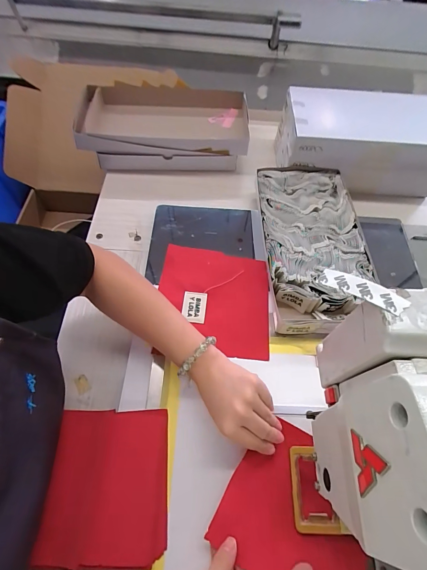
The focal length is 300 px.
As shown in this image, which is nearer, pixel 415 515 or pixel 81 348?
pixel 415 515

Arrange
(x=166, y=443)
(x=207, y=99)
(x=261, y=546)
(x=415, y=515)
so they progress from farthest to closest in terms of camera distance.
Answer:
1. (x=207, y=99)
2. (x=166, y=443)
3. (x=261, y=546)
4. (x=415, y=515)

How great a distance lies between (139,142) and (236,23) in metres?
0.639

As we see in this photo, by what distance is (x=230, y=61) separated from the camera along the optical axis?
0.951m

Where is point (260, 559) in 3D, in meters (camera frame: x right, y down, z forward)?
(0.046, 0.273, 0.301)

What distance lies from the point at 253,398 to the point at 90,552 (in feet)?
0.765

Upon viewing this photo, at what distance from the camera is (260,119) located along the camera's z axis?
0.729m

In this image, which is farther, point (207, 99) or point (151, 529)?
point (207, 99)

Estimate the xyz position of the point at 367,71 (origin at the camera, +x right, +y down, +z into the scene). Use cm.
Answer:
(49.0, -68.0, 96.1)

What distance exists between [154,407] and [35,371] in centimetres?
15.2

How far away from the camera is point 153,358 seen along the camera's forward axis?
41.9cm

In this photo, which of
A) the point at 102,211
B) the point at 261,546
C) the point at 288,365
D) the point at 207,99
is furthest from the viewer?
the point at 207,99

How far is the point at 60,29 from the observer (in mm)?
855

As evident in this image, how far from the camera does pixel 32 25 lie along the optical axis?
33.78 inches

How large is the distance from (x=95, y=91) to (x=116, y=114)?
0.174 feet

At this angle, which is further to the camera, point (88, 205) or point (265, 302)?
point (88, 205)

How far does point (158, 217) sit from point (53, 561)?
0.473 m

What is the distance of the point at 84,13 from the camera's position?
2.846 feet

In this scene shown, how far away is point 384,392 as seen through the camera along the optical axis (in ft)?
0.608

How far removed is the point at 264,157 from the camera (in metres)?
0.644

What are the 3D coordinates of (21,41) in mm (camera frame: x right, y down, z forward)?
(-553, -699, 868)

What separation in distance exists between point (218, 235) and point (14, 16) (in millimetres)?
940

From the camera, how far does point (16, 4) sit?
829 millimetres
